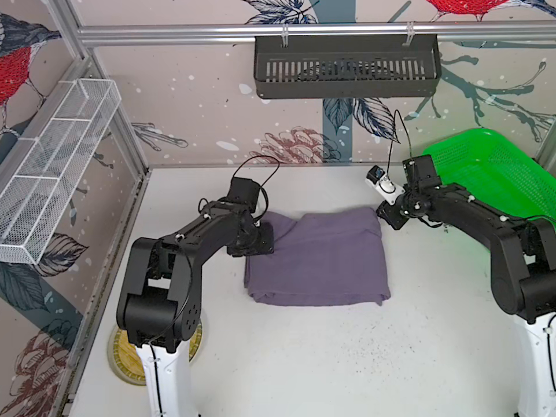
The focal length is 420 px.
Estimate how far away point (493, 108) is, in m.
1.15
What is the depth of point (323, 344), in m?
0.90
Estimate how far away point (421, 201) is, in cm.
82.4
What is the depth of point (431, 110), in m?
1.17
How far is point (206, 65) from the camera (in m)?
1.06
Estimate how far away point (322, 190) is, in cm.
127.0
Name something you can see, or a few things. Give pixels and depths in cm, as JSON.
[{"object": "black hanging wire basket", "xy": [286, 67], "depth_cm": 97.4}]
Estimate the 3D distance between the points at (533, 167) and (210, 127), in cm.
88.9
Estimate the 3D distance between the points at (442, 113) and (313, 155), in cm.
39.0
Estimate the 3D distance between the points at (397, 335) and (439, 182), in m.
0.34
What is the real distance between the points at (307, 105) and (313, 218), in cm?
32.4
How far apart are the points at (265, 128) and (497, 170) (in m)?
0.67
